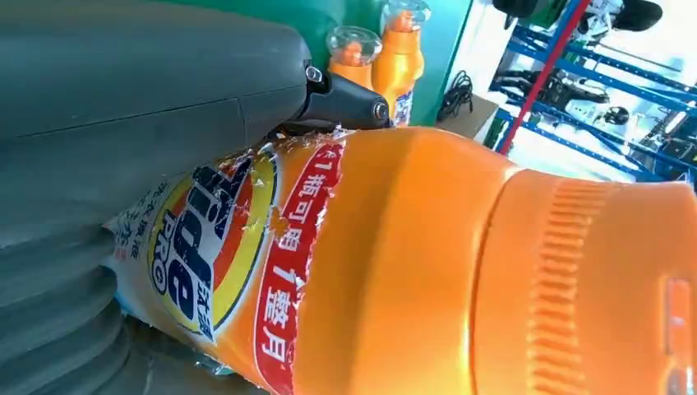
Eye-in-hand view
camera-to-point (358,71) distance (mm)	379
